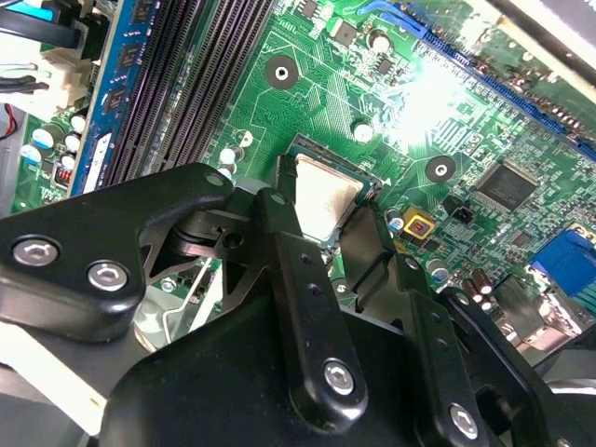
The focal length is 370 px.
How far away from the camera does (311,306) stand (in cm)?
7.6

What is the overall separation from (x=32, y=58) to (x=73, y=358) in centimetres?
10.1

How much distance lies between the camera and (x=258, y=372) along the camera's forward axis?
0.06m

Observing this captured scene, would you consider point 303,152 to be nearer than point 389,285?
No

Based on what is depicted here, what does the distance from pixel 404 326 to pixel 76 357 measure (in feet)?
0.24

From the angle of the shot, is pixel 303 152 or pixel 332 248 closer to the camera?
pixel 303 152

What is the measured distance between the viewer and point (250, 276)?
10.0 cm

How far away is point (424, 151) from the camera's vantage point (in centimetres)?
14.9

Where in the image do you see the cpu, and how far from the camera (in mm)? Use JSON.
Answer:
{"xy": [327, 196], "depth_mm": 155}

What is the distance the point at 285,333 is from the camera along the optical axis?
0.232ft

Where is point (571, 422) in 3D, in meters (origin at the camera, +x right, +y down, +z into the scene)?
(0.066, 0.048, 0.088)

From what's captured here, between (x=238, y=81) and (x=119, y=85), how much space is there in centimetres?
4.1

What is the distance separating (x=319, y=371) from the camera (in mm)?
63

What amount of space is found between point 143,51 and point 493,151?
0.448 feet

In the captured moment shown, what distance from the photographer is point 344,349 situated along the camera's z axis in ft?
0.23

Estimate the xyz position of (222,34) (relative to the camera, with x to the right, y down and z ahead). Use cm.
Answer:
(-2.6, -6.4, 12.6)

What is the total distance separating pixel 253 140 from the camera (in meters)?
0.15

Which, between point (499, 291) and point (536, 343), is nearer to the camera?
point (536, 343)
